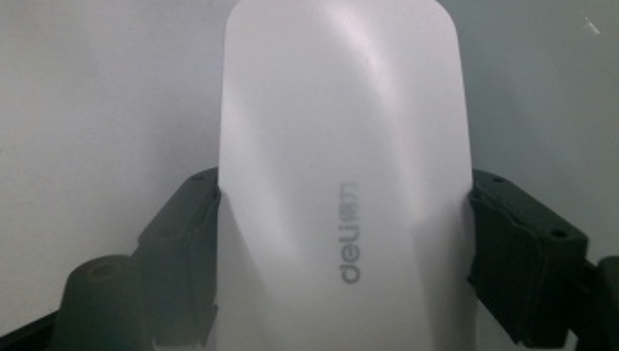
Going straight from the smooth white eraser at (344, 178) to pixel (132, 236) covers 10.9 cm.
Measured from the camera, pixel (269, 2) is 8.7 cm away.
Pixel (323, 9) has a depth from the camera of 8.7 cm.
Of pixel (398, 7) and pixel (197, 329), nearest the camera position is pixel (197, 329).
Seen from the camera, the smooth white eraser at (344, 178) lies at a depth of 7.7 cm.
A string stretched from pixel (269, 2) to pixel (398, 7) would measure 3.0 cm.
